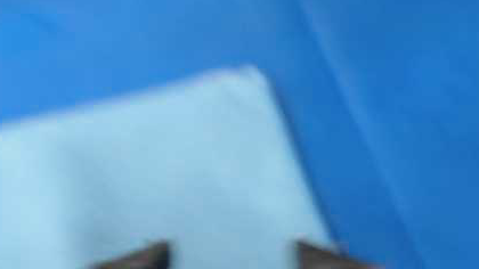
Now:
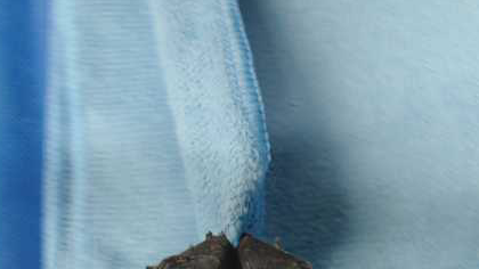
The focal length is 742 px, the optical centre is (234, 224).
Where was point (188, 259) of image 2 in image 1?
on the gripper
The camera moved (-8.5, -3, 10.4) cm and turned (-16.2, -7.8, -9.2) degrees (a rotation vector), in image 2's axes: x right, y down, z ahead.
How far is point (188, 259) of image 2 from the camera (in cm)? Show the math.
In image 1: it moves with the camera, so can't triangulate
Depth by eye ≈ 13.3 cm
